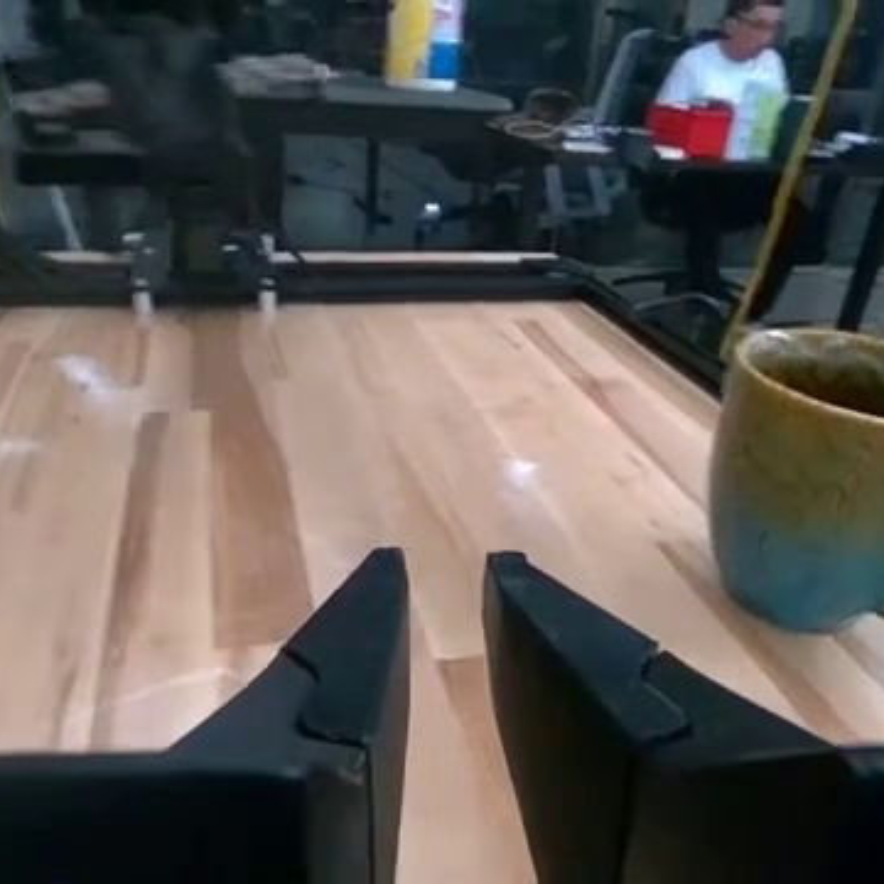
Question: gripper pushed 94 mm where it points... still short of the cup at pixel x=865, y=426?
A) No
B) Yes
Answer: B

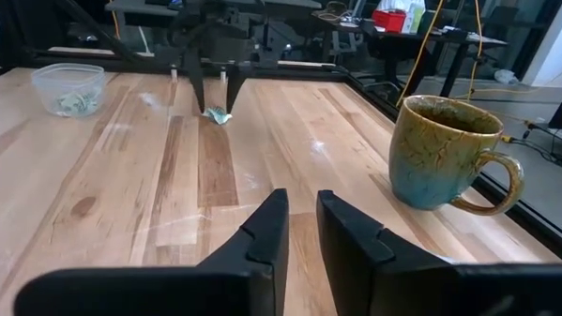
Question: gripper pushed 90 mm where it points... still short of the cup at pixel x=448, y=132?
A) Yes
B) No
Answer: A

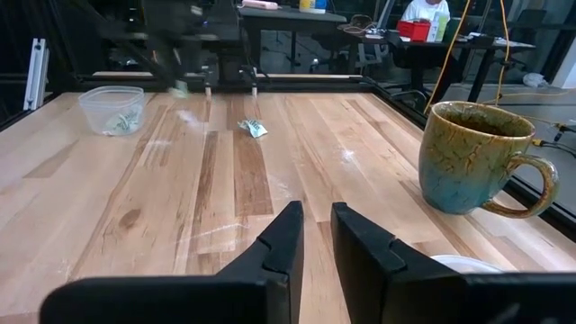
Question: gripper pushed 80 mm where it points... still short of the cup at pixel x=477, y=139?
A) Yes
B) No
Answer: A

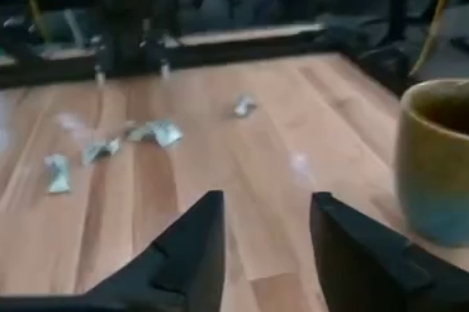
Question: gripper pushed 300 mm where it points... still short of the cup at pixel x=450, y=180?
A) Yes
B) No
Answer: B

